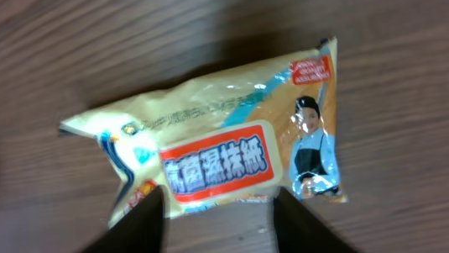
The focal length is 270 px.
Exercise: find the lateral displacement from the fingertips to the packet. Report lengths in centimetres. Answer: My estimate is 0.3 centimeters to the right.
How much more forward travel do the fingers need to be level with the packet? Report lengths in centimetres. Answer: Close to 7.4 centimeters.
